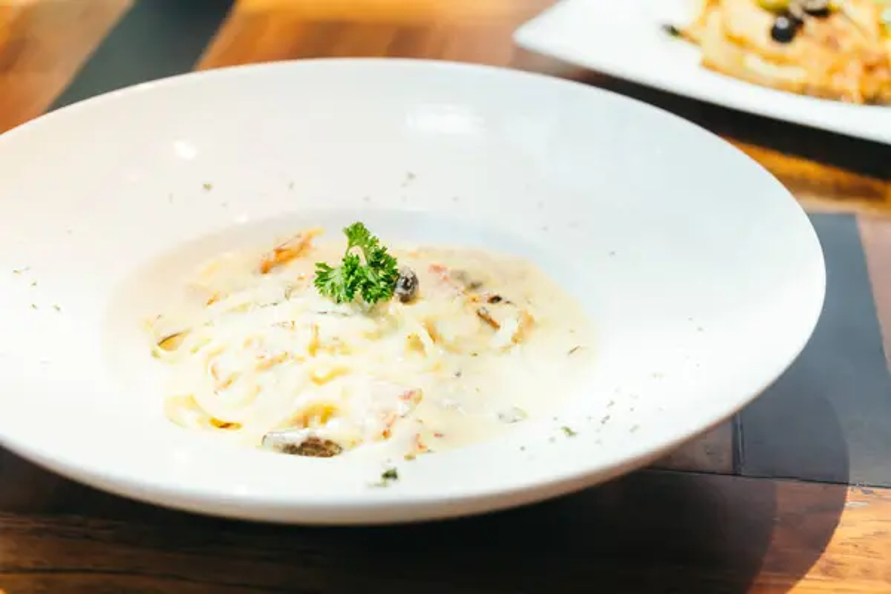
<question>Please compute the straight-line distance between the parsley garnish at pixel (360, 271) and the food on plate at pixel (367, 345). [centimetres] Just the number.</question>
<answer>2.6</answer>
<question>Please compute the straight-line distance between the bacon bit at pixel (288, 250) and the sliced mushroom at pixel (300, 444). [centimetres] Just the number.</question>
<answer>12.4</answer>
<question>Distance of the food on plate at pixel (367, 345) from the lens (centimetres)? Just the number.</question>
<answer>53.2</answer>
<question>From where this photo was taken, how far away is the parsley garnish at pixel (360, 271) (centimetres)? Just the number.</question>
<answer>54.1</answer>
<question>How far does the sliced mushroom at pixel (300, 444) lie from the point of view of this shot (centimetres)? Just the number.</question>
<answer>48.8</answer>
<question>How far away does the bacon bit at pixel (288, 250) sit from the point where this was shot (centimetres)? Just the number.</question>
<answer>59.5</answer>
